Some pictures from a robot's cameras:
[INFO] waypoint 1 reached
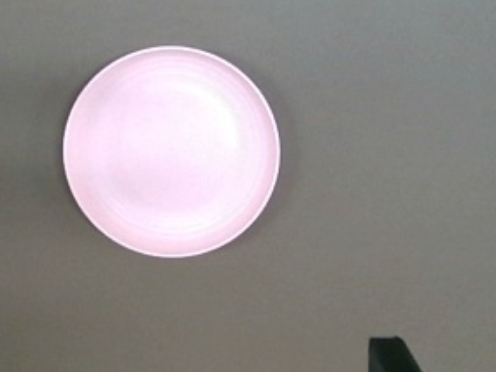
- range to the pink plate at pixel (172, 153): 63.3 cm
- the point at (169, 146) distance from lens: 63.2 cm
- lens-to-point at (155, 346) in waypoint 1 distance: 69.6 cm
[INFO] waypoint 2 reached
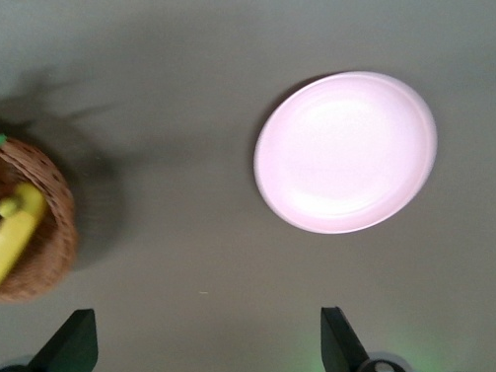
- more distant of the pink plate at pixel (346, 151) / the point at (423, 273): the point at (423, 273)
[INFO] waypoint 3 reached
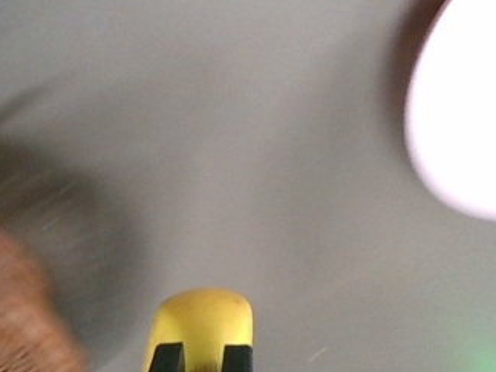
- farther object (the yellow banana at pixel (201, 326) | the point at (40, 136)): the point at (40, 136)
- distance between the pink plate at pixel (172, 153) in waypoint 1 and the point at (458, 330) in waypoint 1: 33.6 cm
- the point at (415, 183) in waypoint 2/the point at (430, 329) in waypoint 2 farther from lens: the point at (430, 329) in waypoint 2
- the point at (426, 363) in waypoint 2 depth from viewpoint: 64.3 cm
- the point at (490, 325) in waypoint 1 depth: 70.5 cm
